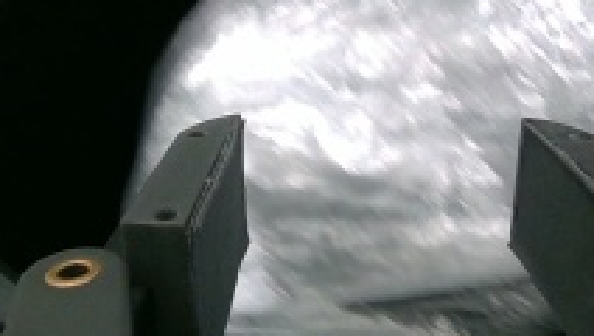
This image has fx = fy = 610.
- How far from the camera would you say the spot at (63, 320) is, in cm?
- 6.2 centimetres.
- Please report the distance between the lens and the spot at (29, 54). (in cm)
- 21.5 centimetres.
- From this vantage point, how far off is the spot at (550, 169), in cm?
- 8.9 centimetres.
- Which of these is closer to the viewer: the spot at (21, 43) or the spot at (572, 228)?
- The spot at (572, 228).
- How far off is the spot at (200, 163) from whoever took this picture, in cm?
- 8.7 centimetres.
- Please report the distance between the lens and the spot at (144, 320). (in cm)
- 7.3 centimetres.
